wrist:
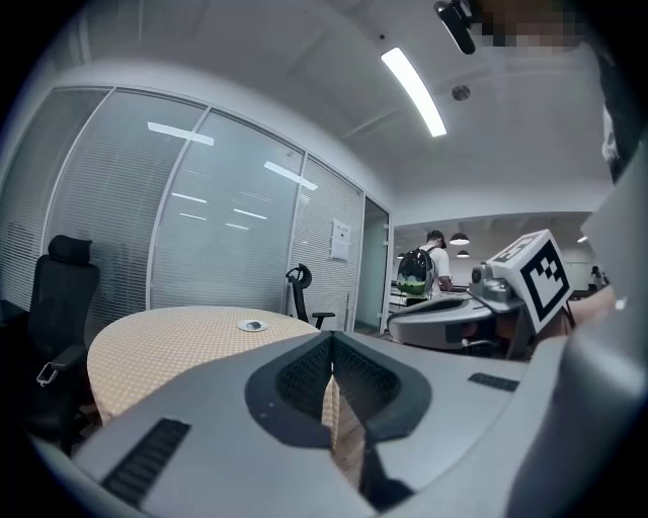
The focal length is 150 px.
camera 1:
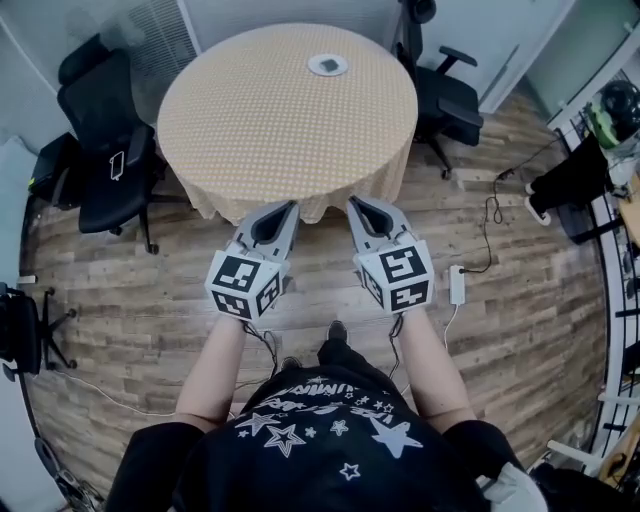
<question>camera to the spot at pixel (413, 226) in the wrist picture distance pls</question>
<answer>The distance between the lens and the spot at pixel (413, 226) in the wrist picture is 2.69 m.</answer>
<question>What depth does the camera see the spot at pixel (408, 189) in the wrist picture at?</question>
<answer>From the look of it, the spot at pixel (408, 189) in the wrist picture is 2.71 m from the camera.</answer>
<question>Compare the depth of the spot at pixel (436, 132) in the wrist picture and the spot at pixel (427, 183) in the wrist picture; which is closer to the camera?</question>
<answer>Of the spot at pixel (436, 132) in the wrist picture and the spot at pixel (427, 183) in the wrist picture, the lower depth value goes to the spot at pixel (436, 132) in the wrist picture.</answer>
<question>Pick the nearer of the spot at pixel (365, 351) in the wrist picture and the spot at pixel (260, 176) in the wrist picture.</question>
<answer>Checking the spot at pixel (365, 351) in the wrist picture against the spot at pixel (260, 176) in the wrist picture, the one with less depth is the spot at pixel (365, 351) in the wrist picture.</answer>
